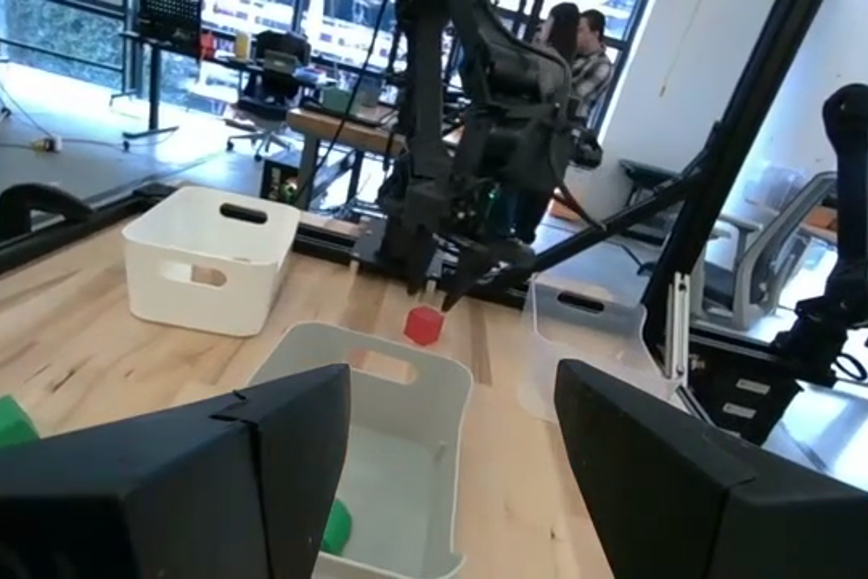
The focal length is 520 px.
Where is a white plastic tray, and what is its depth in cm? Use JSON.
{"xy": [201, 266], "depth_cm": 45.8}
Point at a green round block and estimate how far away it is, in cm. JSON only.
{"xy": [344, 528], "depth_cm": 31.7}
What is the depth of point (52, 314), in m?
0.462
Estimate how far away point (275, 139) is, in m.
3.545
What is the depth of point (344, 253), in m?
0.723
